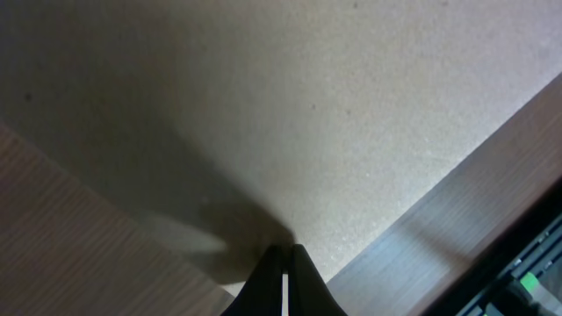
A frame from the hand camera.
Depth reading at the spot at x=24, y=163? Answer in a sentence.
It's 16.8 centimetres away.
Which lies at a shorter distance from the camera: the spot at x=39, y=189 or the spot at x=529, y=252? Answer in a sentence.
I'd say the spot at x=39, y=189.
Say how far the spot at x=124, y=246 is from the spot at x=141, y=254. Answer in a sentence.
That's roughly 1.4 centimetres.
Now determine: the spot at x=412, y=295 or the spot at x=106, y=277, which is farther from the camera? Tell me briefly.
Looks like the spot at x=412, y=295.
